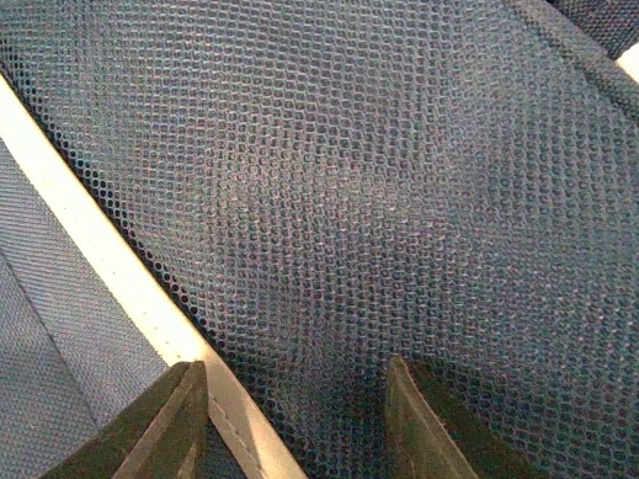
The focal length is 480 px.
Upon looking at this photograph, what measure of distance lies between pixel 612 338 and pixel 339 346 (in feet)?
0.157

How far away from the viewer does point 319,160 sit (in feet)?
0.311

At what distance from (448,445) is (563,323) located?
0.035 metres

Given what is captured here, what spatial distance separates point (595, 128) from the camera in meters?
0.091

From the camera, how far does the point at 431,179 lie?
0.305 ft

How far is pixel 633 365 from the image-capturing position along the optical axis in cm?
8.6

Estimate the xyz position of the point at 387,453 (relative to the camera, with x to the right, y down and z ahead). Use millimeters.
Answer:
(13, 40, 93)

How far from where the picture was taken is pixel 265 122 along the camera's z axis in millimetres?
97

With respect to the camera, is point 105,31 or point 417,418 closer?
point 417,418

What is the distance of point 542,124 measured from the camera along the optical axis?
9.3 cm

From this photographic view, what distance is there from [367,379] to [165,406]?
0.038 metres

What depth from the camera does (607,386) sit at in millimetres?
87

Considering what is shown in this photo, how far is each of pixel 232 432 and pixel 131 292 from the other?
0.035 m

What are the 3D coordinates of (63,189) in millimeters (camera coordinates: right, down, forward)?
(-58, -11, 105)

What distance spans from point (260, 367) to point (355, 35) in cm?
7.1

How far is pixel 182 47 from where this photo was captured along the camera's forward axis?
0.101 metres

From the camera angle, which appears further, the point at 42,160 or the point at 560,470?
the point at 42,160

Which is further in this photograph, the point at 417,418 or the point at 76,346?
the point at 76,346

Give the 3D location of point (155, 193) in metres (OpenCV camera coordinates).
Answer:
(-0.034, -0.010, 0.099)

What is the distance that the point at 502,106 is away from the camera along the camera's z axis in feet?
0.310

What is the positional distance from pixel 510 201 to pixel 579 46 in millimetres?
33
